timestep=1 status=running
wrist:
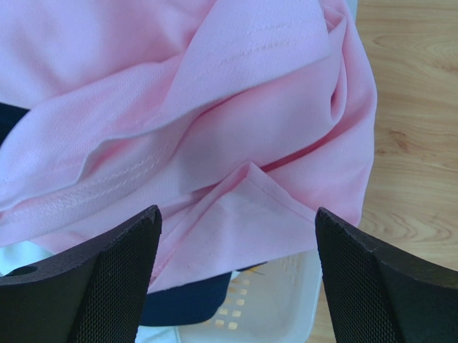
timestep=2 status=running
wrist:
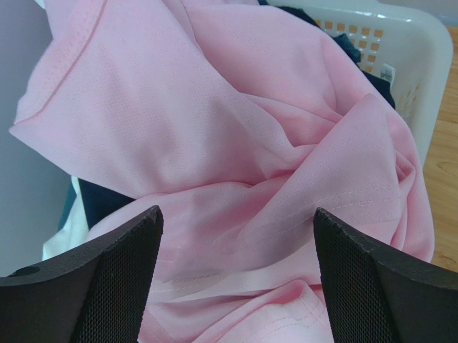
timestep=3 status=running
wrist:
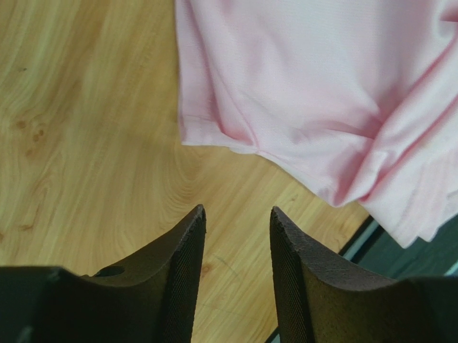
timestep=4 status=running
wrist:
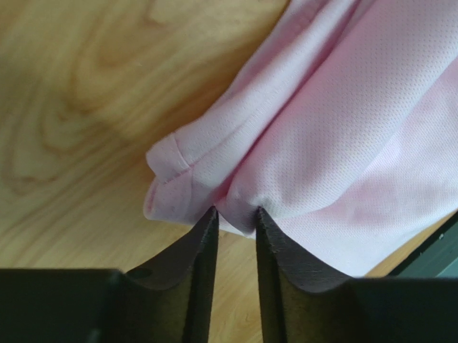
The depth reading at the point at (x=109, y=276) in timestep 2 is 8.9 centimetres.
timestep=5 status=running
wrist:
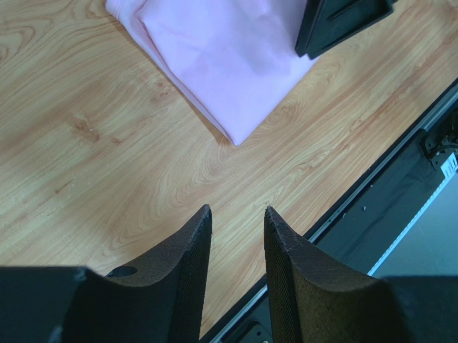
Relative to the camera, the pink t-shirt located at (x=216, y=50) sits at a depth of 35.6 centimetres.
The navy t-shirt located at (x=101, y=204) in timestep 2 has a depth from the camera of 20.9 centimetres.
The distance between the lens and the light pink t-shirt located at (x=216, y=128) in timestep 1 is 16.0 centimetres.
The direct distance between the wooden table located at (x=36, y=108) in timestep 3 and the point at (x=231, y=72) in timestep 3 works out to 12.2 centimetres.
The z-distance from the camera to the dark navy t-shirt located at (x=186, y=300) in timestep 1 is 20.5 centimetres.
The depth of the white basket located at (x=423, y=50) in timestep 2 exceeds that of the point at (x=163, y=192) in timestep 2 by 4.4 centimetres.
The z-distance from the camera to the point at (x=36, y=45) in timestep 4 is 9.2 centimetres.
